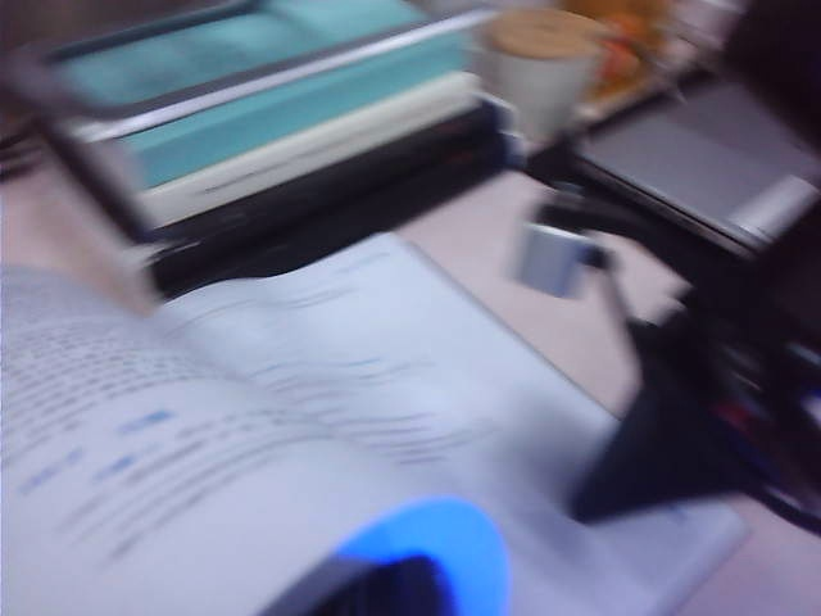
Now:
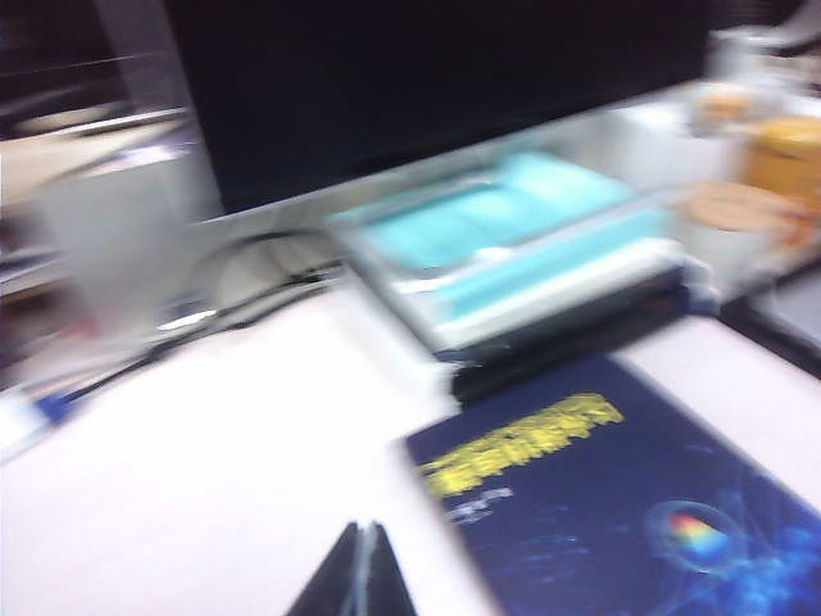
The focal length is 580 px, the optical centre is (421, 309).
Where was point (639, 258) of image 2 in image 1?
[432, 97]
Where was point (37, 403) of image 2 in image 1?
out of view
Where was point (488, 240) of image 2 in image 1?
[220, 71]
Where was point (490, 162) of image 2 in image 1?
out of view
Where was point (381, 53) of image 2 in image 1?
out of view
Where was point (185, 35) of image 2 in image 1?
out of view
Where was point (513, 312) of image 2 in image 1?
[258, 168]
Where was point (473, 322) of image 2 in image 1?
[196, 183]
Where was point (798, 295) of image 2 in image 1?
[619, 138]
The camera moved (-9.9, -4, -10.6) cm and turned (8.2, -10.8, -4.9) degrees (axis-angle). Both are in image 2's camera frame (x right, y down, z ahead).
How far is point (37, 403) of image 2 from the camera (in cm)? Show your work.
Same point in image 1: out of view, so can't triangulate
Depth by eye ≈ 48.2 cm
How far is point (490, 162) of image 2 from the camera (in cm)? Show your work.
Same point in image 1: out of view, so can't triangulate
Depth by eye ≈ 62.6 cm
